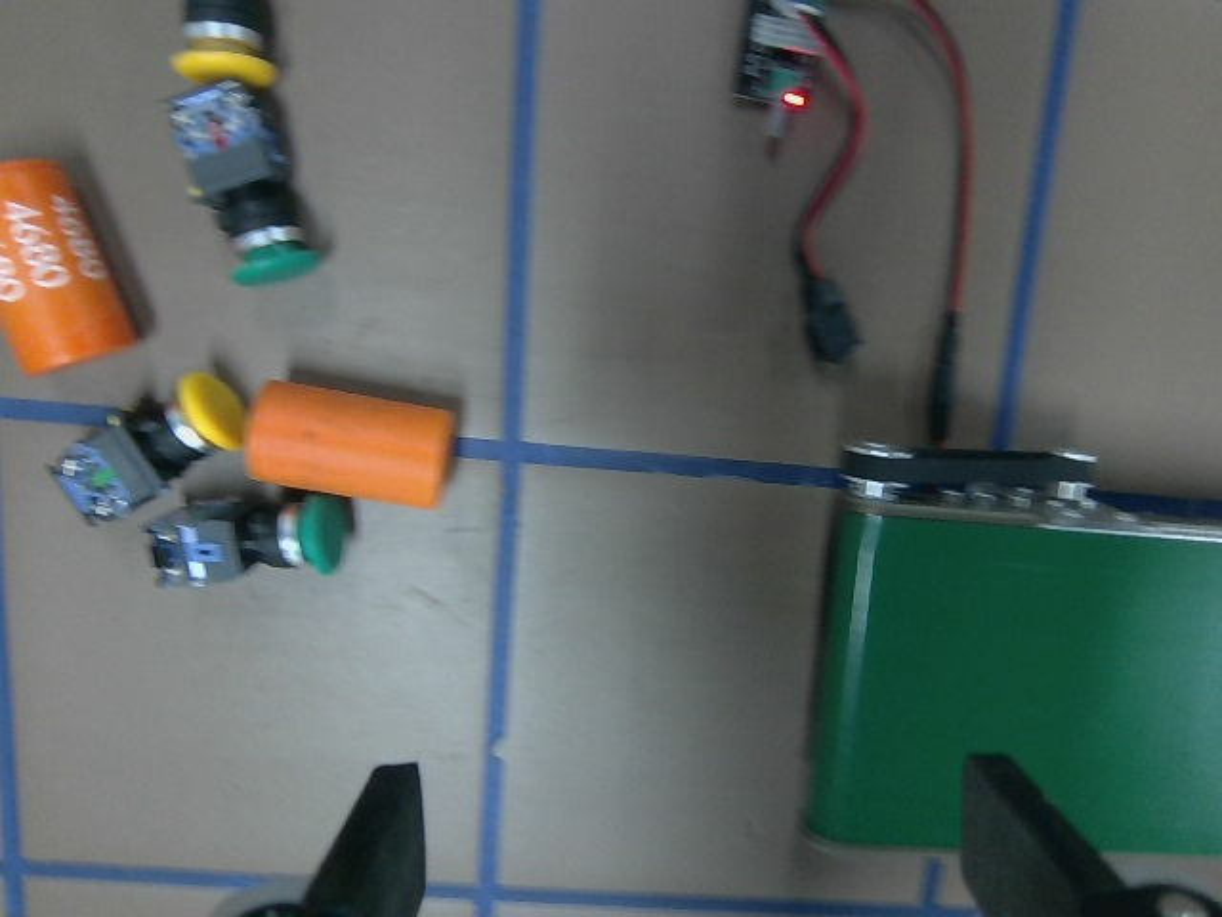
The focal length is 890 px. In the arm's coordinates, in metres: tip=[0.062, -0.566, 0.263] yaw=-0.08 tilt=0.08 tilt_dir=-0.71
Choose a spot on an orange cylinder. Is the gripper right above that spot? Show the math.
Orange cylinder: pixel (325, 440)
Going straight down, the gripper lands at: (610, 491)
Gap right in the picture ≈ -0.123 m
Gap up in the picture ≈ 0.034 m
Picture right, in the arm's axes = (cos(yaw), sin(yaw)) = (cos(-0.08), sin(-0.08)) = (0.997, -0.080)
Picture up, in the arm's axes = (-sin(yaw), cos(yaw)) = (0.080, 0.997)
Move = gap right · picture right + gap up · picture up = -0.123 · (0.997, -0.080) + 0.034 · (0.080, 0.997) = (-0.120, 0.044) m
Goal = tip + move = (0.062, -0.566) + (-0.120, 0.044) = (-0.058, -0.522) m
Distance to move = √((-0.120)² + 0.044²) = 0.128 m
Lined up (within 0.02 m)? 0.128 ≥ 0.02, so no
